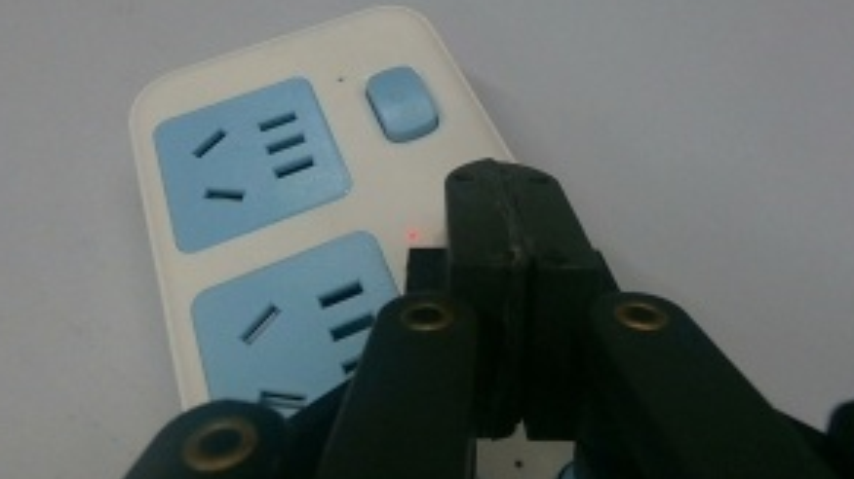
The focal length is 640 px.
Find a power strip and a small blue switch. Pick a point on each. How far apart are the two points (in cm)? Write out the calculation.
Power strip: at (302, 138), depth ≈ 12.9 cm
Small blue switch: at (402, 100), depth ≈ 13.0 cm
Gap across the image ≈ 2.2 cm
Depth gap = 13.0 - 12.9 = 0.1 cm
Total distance = √(gap across the image² + depth gap²) = √(2.2² + 0.1²) = 2.2 cm
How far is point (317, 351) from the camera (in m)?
0.103
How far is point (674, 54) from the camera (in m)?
0.174
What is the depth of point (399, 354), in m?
0.066
